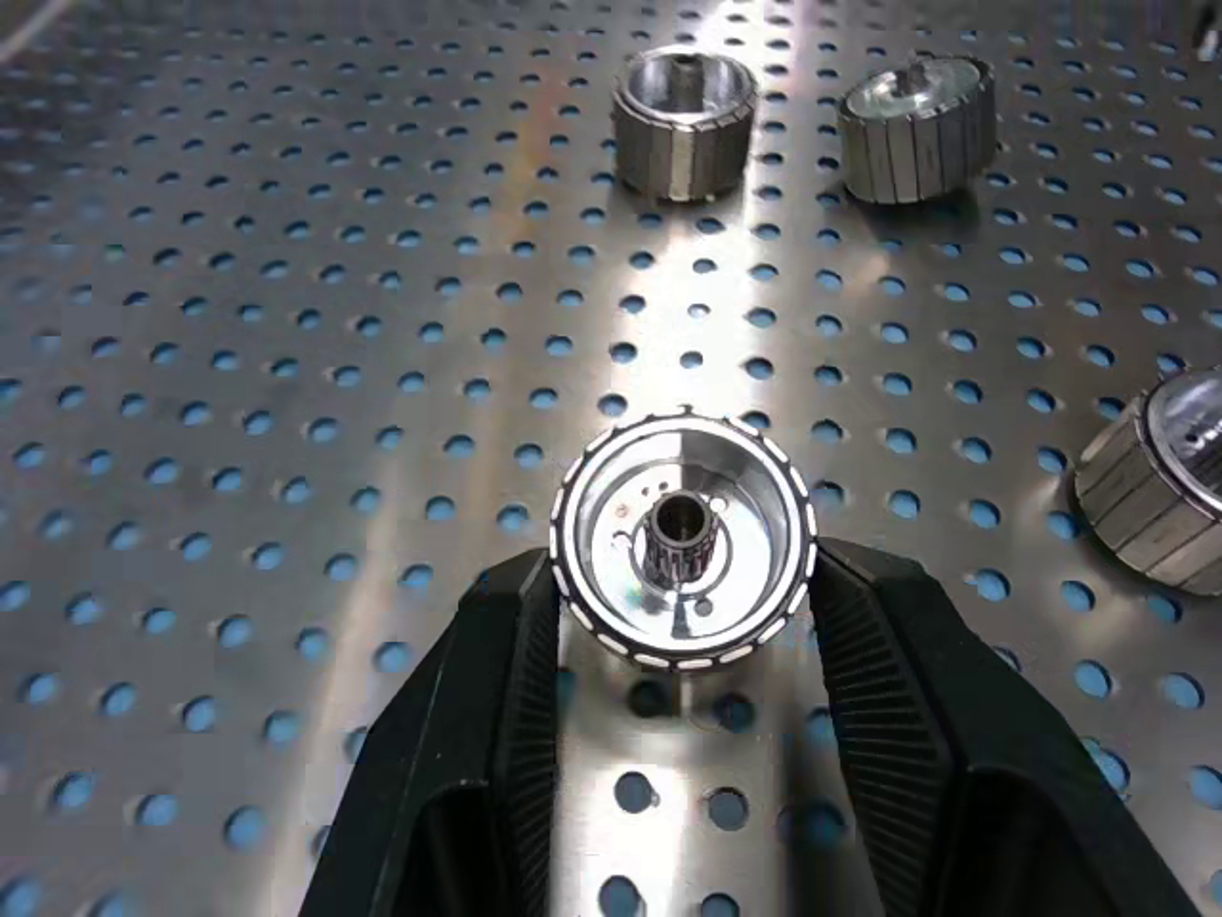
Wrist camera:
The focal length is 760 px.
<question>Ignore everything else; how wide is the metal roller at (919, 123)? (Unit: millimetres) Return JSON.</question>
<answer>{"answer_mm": 37}</answer>
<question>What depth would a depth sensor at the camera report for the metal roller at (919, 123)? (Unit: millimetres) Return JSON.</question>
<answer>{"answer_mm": 177}</answer>
